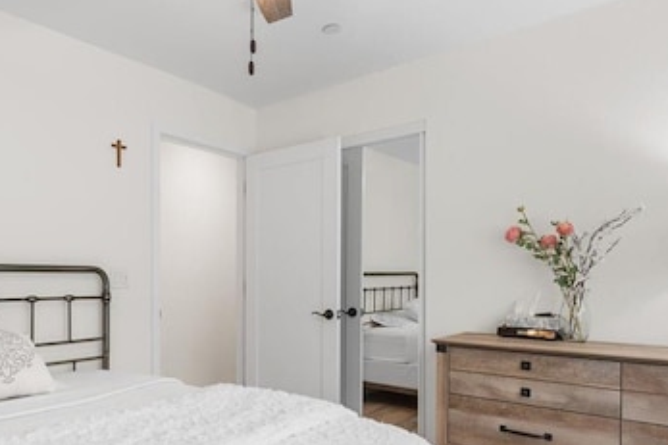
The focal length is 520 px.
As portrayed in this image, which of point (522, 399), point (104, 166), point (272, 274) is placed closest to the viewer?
point (522, 399)

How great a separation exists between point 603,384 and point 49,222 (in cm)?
291

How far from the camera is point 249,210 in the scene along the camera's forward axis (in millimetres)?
4100

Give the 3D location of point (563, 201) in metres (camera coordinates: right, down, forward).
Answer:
(1.20, -0.09, 3.01)

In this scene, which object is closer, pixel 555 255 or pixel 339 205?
pixel 555 255

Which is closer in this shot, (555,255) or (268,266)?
(555,255)

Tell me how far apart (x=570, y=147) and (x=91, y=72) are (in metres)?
2.77

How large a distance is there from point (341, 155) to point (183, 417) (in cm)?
247

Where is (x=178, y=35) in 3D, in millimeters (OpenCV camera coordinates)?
(-918, -1059, 3021)

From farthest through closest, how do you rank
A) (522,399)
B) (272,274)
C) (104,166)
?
(272,274)
(104,166)
(522,399)

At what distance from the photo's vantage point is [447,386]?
274 centimetres

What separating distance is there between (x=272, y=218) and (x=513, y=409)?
2144mm

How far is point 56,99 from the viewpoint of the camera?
289 centimetres

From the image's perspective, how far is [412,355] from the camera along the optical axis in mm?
3512

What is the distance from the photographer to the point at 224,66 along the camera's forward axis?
348 cm

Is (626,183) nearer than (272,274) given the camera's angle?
Yes

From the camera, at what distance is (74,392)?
2.09m

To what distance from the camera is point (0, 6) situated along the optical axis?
2624 millimetres

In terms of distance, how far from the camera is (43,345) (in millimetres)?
2659

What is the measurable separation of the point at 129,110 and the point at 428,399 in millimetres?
2658

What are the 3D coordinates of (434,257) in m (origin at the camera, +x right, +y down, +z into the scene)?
(0.60, 0.24, 3.37)

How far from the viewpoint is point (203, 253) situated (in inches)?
188

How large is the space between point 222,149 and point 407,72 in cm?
144
